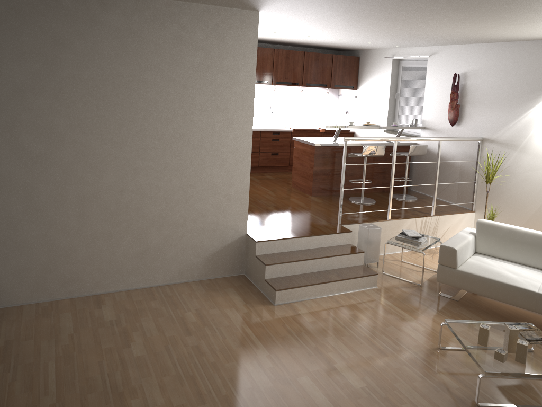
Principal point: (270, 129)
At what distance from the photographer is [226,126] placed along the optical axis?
4.76m

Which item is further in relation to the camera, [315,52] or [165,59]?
[315,52]

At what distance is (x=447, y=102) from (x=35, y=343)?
6.01 metres

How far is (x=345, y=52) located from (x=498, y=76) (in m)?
3.63

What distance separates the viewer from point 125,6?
419 centimetres

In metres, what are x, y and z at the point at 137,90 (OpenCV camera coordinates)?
(-1.24, -0.36, 4.33)

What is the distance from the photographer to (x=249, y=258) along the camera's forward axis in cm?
493

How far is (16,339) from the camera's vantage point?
3.58m

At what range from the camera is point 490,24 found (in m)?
4.70

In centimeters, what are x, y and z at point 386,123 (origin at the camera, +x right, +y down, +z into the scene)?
(206, -10, 825)

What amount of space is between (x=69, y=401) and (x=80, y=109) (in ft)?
7.49

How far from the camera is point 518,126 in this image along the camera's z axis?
5952mm

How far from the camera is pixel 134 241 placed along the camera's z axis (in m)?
4.48

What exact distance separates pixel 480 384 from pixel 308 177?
13.2ft

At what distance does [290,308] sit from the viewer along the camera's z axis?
4332 mm

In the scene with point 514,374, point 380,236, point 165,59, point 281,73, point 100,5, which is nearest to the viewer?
point 514,374

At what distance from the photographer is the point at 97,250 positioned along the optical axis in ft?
14.2

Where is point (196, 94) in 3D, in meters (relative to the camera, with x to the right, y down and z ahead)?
(-0.73, -0.35, 4.58)

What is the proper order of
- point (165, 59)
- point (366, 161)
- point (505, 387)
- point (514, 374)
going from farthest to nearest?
point (366, 161) > point (165, 59) > point (505, 387) > point (514, 374)

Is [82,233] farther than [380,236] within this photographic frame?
No

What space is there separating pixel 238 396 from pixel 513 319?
111 inches

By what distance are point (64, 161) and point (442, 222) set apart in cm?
478

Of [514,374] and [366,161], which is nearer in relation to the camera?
[514,374]
